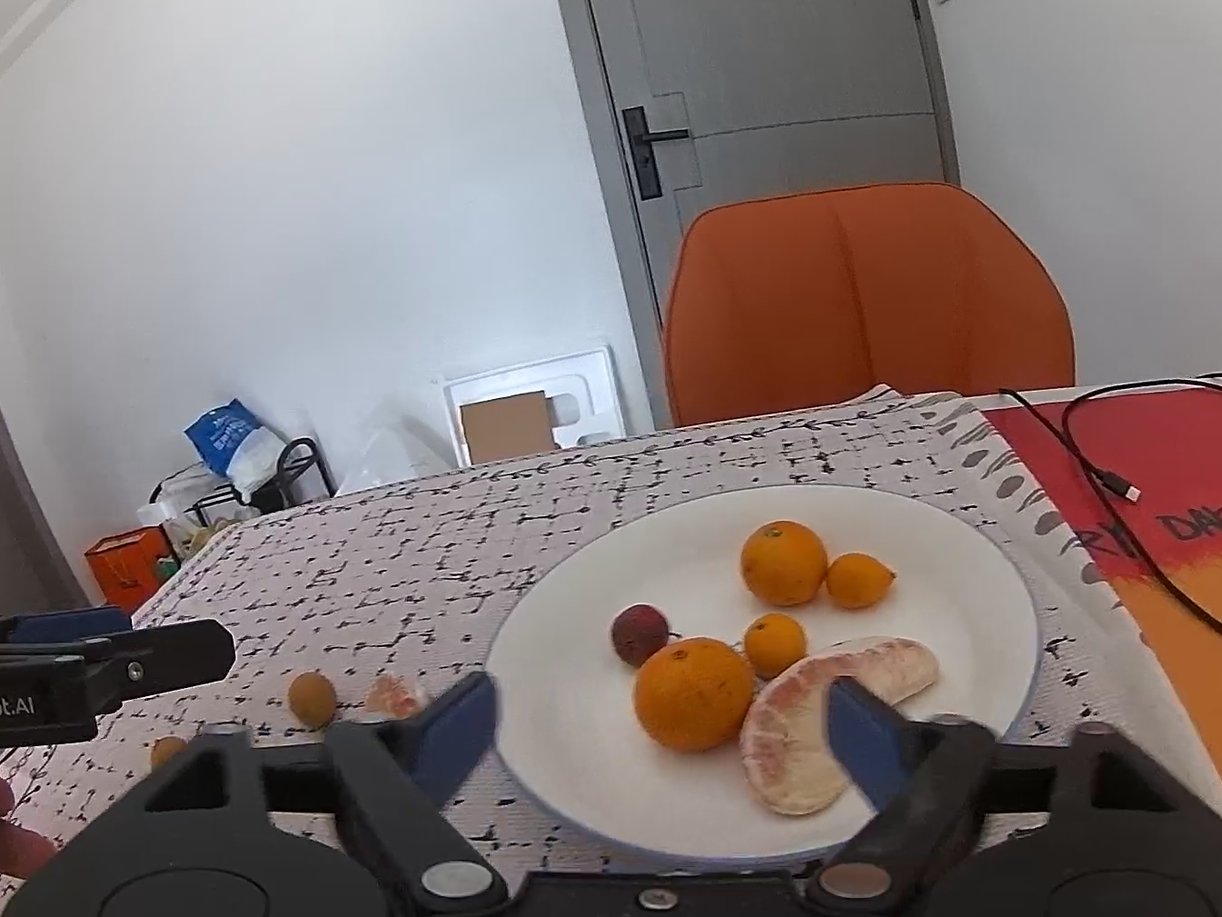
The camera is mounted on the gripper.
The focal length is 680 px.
If the camera pans right, does the kumquat leave the frame earlier or later than whatever is at the centre right now?
later

Should the camera pan right to bring the plate at column 985, row 577 to the centre of the shot?
yes

Would tapping the kumquat from the right move it closer to the middle of the image?
yes

